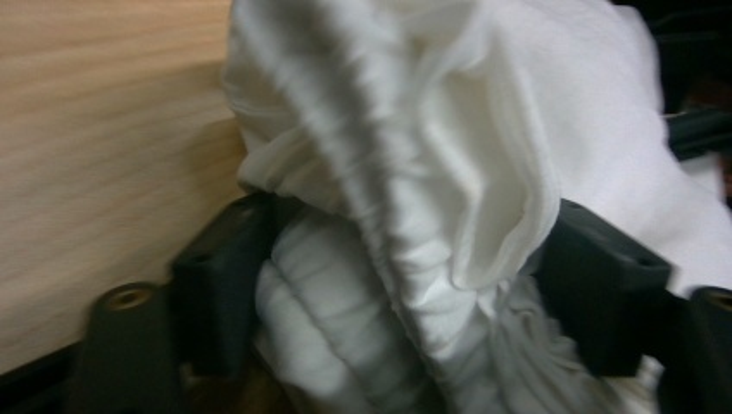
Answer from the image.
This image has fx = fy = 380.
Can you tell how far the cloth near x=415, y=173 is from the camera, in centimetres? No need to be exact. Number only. 7
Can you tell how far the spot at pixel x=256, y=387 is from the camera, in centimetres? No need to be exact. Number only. 8
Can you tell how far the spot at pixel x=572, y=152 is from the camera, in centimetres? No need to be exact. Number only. 10
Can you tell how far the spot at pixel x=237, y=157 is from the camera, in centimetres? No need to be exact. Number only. 11
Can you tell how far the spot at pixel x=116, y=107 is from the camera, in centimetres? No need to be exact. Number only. 10
